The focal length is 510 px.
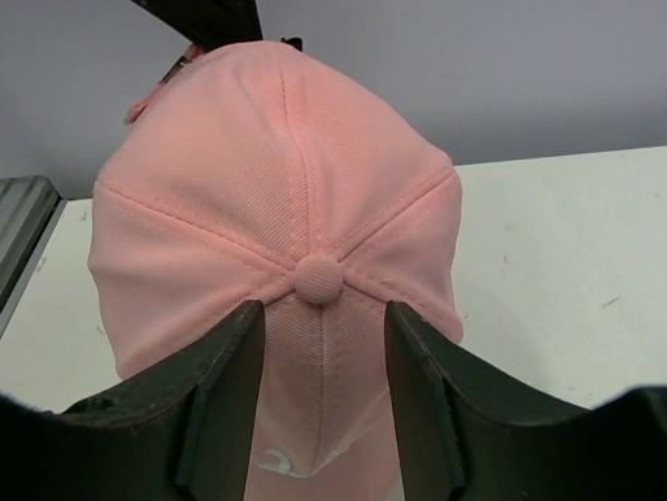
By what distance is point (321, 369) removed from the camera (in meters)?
0.16

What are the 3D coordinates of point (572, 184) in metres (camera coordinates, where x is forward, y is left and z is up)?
(0.507, -0.237, 0.065)

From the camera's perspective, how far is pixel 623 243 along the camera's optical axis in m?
0.45

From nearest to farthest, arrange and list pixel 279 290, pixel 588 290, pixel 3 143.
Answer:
pixel 279 290, pixel 588 290, pixel 3 143

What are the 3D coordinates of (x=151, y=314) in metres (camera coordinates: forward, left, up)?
(0.169, 0.061, -0.021)

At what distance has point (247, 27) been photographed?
0.25 m

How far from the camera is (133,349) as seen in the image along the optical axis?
0.568ft

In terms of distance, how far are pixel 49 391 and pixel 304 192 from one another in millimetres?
342

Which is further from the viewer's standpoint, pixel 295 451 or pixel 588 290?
pixel 588 290

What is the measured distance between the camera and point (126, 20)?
17.91 inches

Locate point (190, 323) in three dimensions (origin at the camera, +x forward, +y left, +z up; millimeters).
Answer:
(160, 45, -23)

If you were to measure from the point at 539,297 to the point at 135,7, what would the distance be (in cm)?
43.0

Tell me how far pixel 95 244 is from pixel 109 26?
0.36 meters

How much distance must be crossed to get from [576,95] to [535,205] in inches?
5.72

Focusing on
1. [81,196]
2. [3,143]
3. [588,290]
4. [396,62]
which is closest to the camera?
[588,290]

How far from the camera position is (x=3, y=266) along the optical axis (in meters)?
0.50

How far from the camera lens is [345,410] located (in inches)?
6.64

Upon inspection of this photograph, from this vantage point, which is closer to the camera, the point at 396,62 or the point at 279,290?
the point at 279,290

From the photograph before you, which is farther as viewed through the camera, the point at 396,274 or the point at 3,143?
the point at 3,143

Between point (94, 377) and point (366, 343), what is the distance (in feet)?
1.04

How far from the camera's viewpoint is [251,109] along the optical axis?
0.17 m

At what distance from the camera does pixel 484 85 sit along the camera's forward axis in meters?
0.52

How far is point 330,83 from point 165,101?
0.06 m
